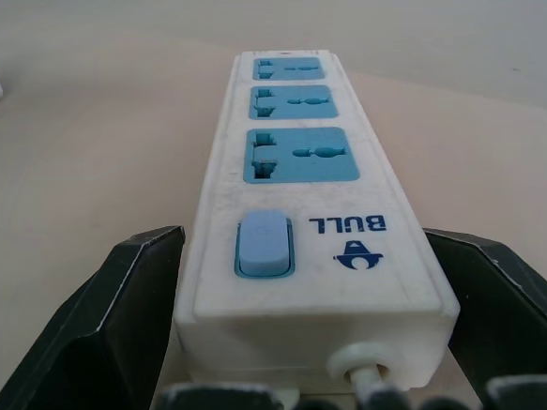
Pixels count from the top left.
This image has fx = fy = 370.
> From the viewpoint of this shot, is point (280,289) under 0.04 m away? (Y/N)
N.
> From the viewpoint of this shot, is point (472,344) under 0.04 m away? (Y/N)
N.
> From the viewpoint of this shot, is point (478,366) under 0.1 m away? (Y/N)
Y.
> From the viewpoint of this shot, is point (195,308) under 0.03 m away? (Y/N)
N.
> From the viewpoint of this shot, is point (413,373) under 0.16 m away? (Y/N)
Y.
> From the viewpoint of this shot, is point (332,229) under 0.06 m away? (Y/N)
N.
